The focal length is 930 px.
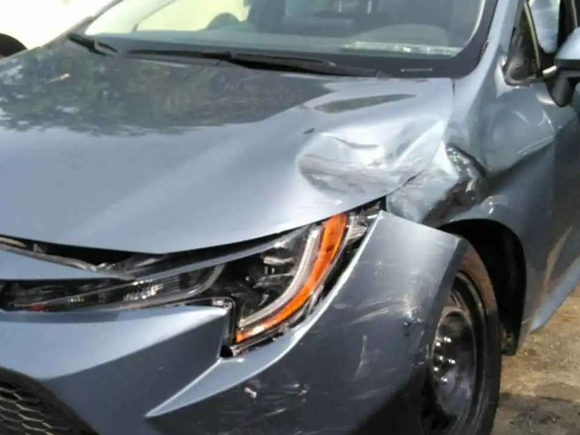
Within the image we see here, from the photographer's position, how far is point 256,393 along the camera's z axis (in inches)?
76.1

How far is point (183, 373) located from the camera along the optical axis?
1895 mm

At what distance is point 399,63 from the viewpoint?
2.84m

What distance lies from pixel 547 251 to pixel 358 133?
3.27 ft

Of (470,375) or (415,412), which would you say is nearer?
(415,412)

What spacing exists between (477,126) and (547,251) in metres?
0.64

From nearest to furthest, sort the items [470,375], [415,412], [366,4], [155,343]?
[155,343] < [415,412] < [470,375] < [366,4]

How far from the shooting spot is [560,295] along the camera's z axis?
3.36 metres

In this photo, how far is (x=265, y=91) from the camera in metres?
2.66

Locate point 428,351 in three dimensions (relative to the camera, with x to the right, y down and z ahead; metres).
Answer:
(0.33, 0.32, 2.24)

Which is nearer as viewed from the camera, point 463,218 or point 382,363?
point 382,363

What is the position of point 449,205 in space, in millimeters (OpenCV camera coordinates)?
(407, -29, 2409)

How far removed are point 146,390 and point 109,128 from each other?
0.83 m

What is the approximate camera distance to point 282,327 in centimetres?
197

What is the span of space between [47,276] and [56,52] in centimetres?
154

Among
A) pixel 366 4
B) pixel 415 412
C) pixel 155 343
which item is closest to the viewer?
pixel 155 343

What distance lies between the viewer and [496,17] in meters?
2.97

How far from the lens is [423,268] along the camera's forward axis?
7.31ft

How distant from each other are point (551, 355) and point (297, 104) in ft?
5.41

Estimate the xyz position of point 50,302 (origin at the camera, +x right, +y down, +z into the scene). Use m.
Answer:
(-0.51, 0.18, 1.97)

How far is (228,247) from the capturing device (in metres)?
1.98

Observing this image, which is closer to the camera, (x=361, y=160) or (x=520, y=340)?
(x=361, y=160)

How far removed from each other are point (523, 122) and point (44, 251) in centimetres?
154
